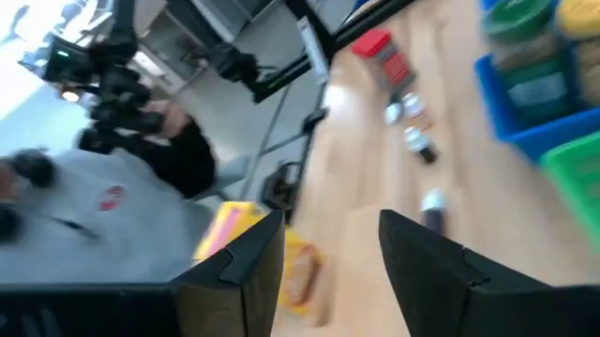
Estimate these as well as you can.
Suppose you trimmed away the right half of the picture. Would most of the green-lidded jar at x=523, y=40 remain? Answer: no
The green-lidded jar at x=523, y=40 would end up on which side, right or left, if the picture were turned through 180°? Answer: left
